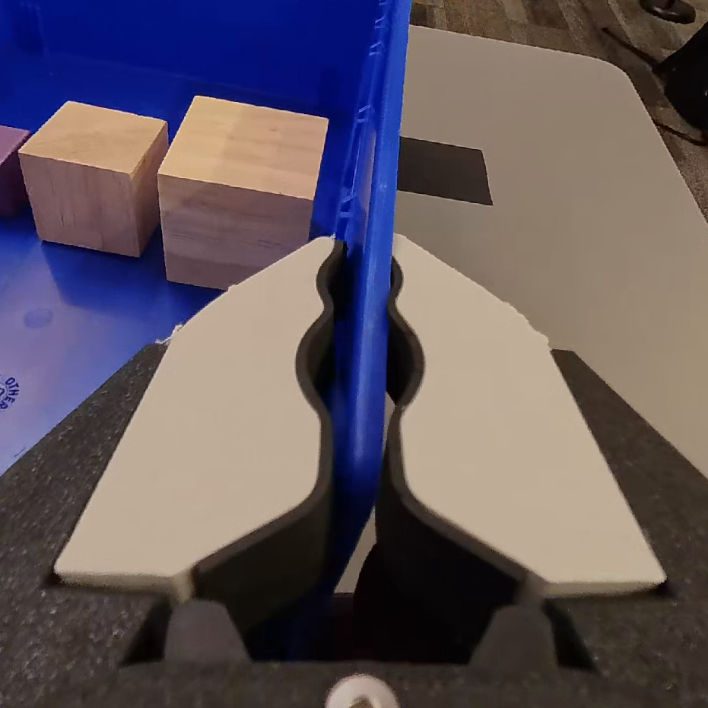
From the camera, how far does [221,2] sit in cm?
28.7

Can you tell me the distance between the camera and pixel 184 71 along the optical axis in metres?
0.313

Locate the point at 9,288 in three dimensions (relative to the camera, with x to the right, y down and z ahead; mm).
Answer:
(-121, -24, 216)

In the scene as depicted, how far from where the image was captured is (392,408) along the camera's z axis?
0.169 metres

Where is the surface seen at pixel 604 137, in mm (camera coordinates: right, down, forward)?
(151, -132, 355)

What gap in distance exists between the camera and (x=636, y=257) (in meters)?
0.288

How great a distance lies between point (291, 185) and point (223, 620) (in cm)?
15.9

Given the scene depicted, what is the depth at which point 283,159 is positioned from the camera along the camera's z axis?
206 millimetres

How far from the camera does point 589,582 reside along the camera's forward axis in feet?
0.216

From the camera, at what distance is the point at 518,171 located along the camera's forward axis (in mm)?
318

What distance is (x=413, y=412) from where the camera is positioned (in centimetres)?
8.4

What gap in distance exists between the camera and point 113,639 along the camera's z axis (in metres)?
0.061

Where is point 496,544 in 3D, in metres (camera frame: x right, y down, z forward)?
(0.016, 0.020, 0.069)
